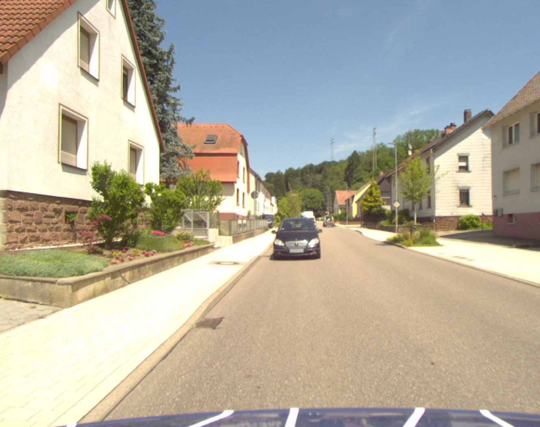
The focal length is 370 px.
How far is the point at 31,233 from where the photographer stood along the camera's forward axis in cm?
873

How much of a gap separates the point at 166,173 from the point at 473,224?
22.6 metres

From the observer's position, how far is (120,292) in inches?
296

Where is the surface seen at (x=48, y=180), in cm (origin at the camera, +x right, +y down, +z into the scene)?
(-526, -78, 931)

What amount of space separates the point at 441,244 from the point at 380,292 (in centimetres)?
1234

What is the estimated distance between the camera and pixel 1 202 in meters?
8.02

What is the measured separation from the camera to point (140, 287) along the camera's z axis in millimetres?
8376

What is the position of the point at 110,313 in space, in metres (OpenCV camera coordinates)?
(-2.59, 1.64, 6.25)

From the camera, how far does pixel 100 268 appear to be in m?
7.48

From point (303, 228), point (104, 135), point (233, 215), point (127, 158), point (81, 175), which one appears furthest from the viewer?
point (233, 215)

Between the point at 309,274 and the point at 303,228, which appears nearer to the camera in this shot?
the point at 309,274

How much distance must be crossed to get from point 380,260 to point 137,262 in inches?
336

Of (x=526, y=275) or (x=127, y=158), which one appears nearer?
(x=526, y=275)

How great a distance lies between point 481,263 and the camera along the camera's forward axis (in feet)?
37.8

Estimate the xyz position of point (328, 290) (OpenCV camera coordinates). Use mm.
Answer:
(1353, 1752, 8305)

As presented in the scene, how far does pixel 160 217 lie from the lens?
43.2 ft

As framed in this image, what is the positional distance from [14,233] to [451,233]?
25.6 meters

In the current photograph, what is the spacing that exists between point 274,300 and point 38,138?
6.61 m

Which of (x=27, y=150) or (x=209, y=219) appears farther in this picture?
(x=209, y=219)

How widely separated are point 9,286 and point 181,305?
2.58 m

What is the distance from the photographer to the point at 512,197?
20.0 m

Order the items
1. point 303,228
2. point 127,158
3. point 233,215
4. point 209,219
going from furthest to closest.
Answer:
point 233,215 → point 209,219 → point 303,228 → point 127,158

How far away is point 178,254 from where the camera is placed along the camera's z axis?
1165 centimetres
